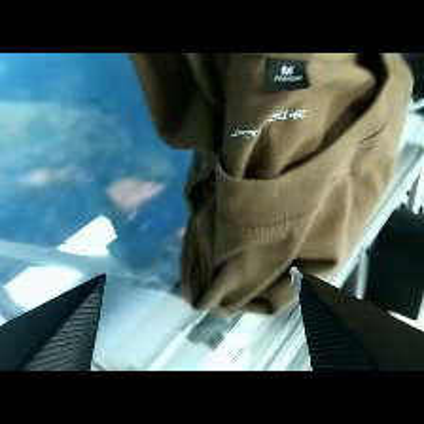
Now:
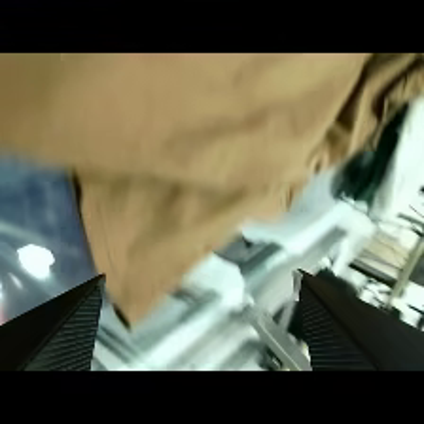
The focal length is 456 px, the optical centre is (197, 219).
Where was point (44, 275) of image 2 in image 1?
out of view
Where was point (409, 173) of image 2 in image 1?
out of view
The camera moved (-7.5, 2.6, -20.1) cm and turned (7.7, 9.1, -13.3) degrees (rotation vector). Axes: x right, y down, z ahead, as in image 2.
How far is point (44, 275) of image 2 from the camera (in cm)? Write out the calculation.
Same point in image 1: out of view, so can't triangulate
Estimated depth ≈ 31.3 cm
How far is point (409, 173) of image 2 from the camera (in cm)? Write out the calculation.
Same point in image 1: out of view, so can't triangulate
Estimated depth ≈ 82.5 cm
